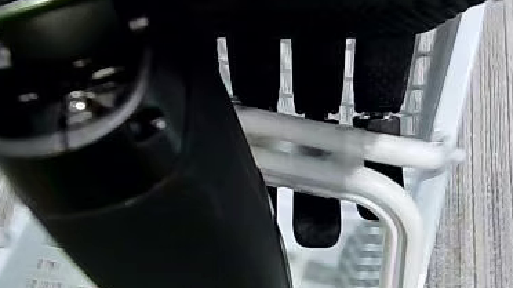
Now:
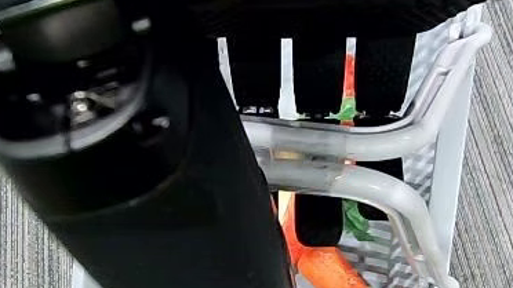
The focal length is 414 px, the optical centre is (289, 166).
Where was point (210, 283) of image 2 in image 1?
on the gripper
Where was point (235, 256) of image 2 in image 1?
on the gripper
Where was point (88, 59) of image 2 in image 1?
on the gripper
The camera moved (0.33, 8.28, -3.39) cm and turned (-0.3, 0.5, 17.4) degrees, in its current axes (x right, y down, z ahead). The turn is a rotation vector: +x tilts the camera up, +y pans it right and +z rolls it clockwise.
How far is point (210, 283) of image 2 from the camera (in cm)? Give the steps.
In image 1: it moves with the camera, so can't triangulate
Depth ≈ 7.0 cm
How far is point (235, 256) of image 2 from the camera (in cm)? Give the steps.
In image 1: it moves with the camera, so can't triangulate
Depth ≈ 7.0 cm
